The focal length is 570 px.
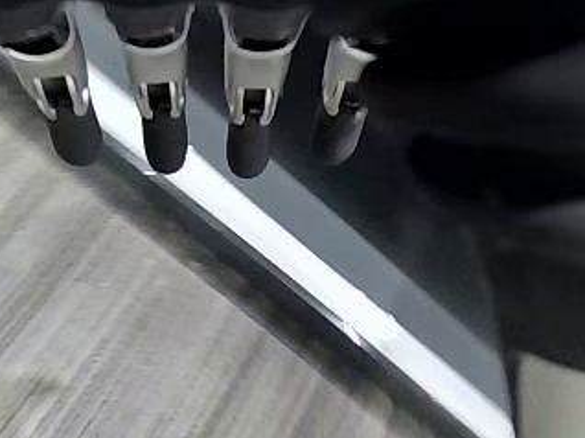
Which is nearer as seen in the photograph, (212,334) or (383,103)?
(383,103)

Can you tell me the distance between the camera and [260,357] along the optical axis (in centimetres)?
70.5

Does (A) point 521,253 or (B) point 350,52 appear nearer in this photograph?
(A) point 521,253

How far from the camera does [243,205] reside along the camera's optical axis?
1.938 feet

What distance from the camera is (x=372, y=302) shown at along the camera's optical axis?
62.5 cm

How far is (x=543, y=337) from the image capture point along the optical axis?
62 mm

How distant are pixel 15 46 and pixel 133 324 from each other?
54.7 cm

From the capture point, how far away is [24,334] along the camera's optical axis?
22.64 inches

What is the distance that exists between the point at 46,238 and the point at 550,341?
640 mm

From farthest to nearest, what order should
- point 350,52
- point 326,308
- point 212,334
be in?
1. point 212,334
2. point 326,308
3. point 350,52

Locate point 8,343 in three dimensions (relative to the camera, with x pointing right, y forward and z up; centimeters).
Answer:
(-29.5, 56.3, -12.8)

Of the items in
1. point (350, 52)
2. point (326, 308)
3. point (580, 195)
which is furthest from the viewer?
point (326, 308)

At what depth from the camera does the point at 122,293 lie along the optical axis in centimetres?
64.6

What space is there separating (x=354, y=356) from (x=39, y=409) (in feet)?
1.241

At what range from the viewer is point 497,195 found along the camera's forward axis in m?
0.057

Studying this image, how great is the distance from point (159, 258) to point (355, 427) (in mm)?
340

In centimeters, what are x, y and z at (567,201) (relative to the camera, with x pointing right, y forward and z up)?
(2.4, 5.3, 0.1)

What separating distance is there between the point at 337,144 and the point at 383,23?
10.7 cm

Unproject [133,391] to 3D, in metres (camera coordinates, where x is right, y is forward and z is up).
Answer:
(-0.178, 0.609, -0.191)

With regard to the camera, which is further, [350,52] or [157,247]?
[157,247]

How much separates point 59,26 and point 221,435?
0.594 m

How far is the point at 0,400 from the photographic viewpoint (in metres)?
0.540

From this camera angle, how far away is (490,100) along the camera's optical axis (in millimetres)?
55
